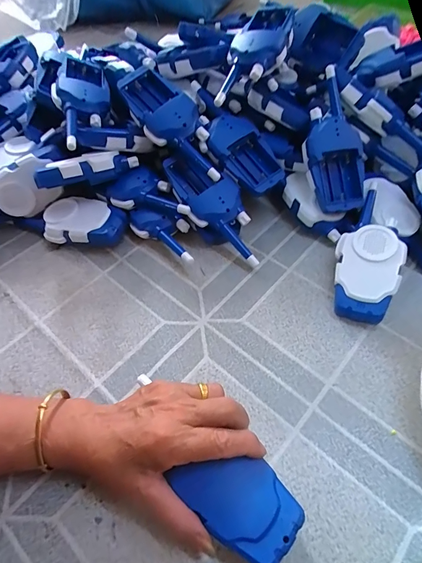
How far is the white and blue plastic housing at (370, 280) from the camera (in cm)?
35.8
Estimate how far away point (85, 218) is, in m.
0.421
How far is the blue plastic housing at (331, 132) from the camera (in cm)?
39.1
